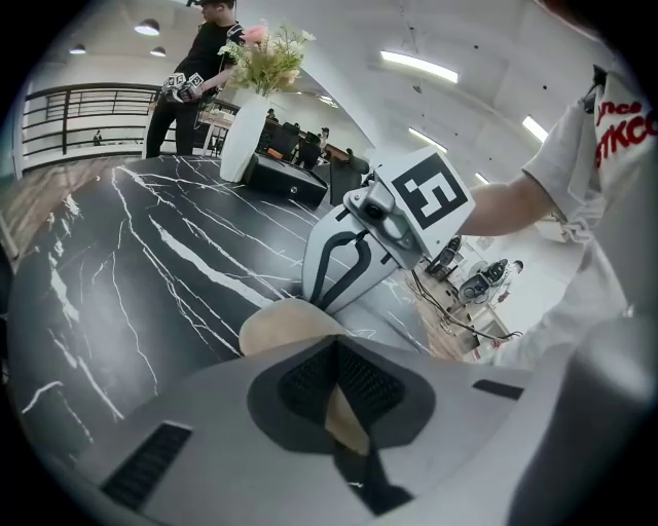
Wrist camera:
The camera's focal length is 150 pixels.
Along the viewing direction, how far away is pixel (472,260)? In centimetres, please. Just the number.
346
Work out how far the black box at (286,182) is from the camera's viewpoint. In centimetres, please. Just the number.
38
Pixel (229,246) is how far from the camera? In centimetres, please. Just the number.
19
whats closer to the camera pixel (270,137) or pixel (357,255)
pixel (357,255)
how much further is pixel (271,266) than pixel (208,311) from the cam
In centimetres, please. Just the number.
9
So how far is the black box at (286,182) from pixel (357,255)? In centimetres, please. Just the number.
27
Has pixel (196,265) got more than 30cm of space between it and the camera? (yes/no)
No.
